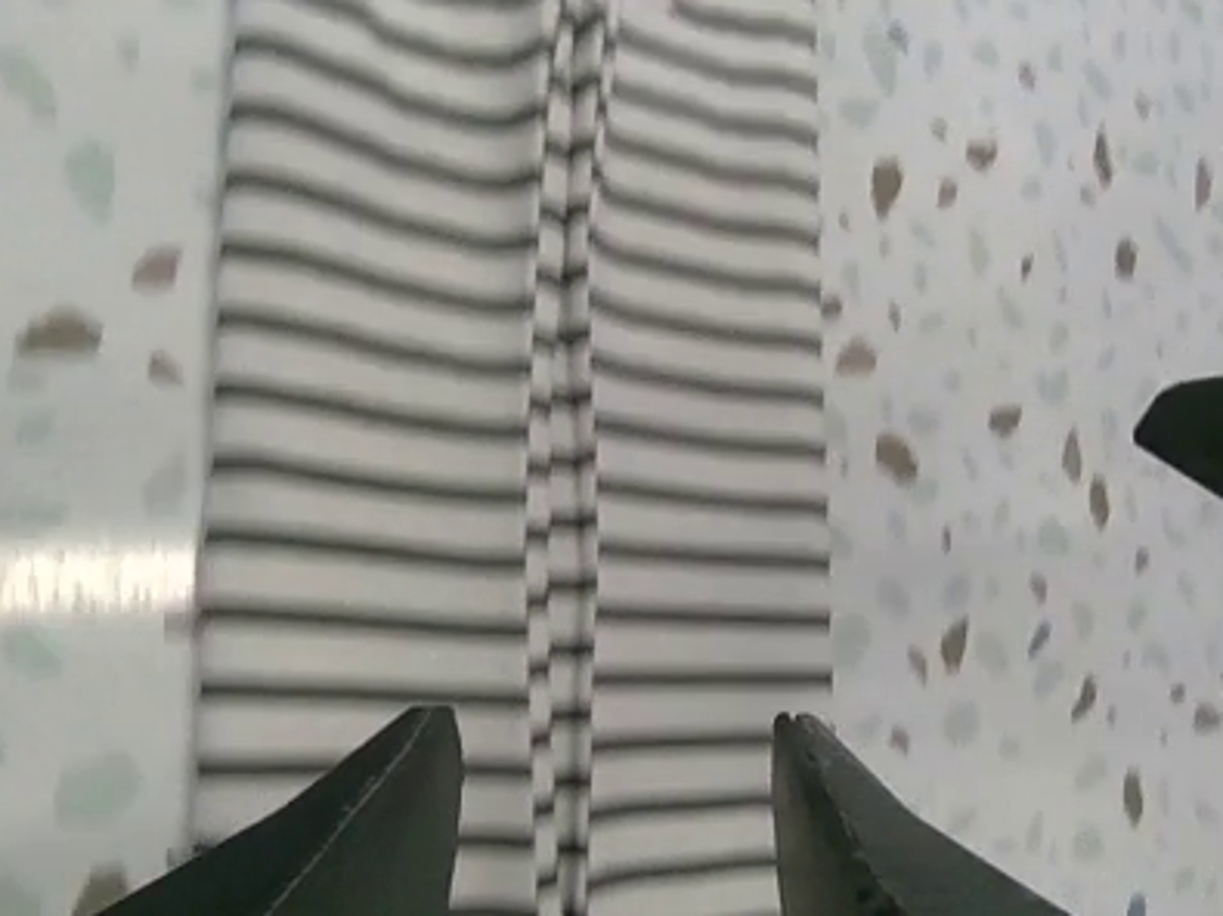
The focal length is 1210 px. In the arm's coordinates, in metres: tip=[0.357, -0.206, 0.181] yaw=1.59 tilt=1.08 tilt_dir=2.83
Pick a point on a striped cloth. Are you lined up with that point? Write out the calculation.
Striped cloth: pixel (518, 493)
Going straight down, the gripper lands at: (257, 724)
Gap right in the picture ≈ 0.070 m
Gap up in the picture ≈ 0.065 m
Picture right, in the arm's axes = (cos(yaw), sin(yaw)) = (cos(1.59), sin(1.59)) = (-0.019, 1.000)
Picture up, in the arm's axes = (-sin(yaw), cos(yaw)) = (-1.000, -0.019)
Move = gap right * picture right + gap up * picture up = 0.070 * (-0.019, 1.000) + 0.065 * (-1.000, -0.019) = (-0.066, 0.069) m
New position = tip + move = (0.357, -0.206) + (-0.066, 0.069) = (0.291, -0.137) m
Distance to move = sqrt((-0.066)^2 + 0.069^2) = 0.095 m
Lined up (within 0.02 m)? 0.095 >= 0.02, so no
